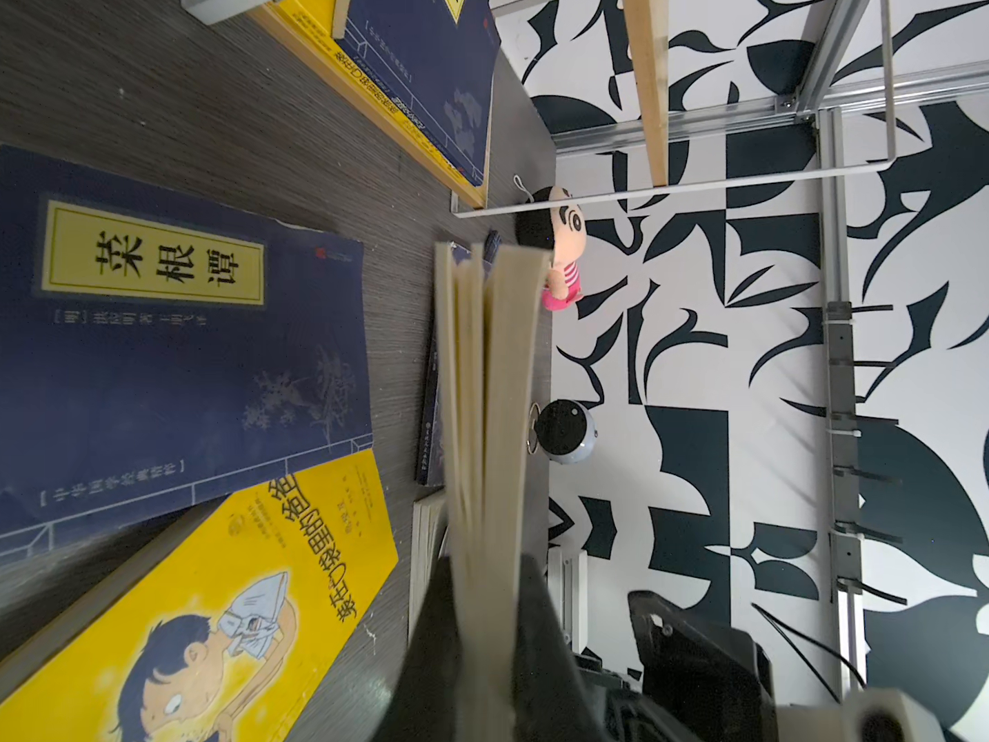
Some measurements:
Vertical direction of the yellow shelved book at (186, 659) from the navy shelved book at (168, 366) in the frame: down
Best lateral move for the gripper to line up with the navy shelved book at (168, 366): left.
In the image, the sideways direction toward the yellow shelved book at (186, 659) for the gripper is left.
